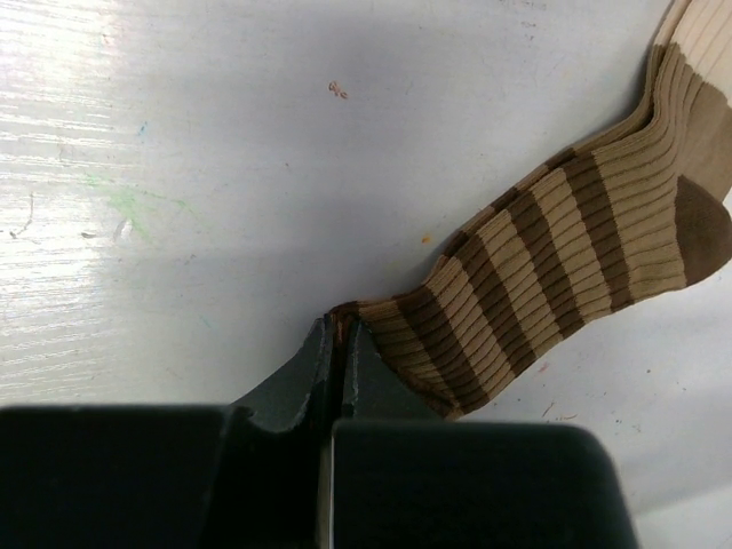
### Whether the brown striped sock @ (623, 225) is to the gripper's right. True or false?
true

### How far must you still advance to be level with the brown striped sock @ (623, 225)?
about 1.5 in

